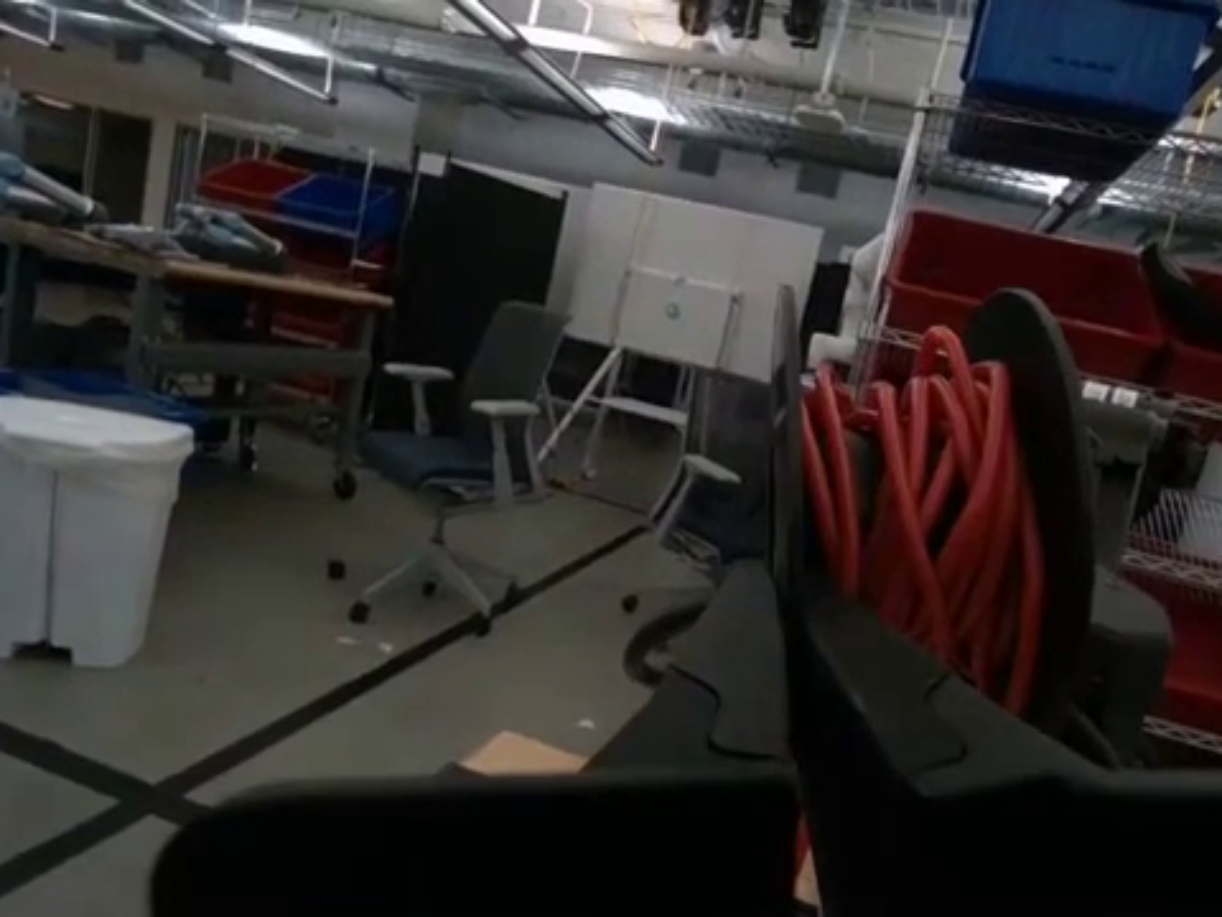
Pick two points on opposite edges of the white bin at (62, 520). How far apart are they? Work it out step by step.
True size ≈ 60.8 cm
Opposite edges: (52, 645), (82, 405)
Size in pixels = √((82 − 52)² + (645 − 405)²) = 242 px
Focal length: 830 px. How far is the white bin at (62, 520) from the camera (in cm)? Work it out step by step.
Distance = focal length × true size ÷ size in pixels = 830 × 60.8 ÷ 242 = 208.5 cm
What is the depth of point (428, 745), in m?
2.089
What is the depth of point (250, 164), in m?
4.683
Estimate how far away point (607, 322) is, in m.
5.077
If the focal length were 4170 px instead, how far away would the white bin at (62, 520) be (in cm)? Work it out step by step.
Distance = focal length × true size ÷ size in pixels = 4170 × 60.8 ÷ 242 = 1047.7 cm
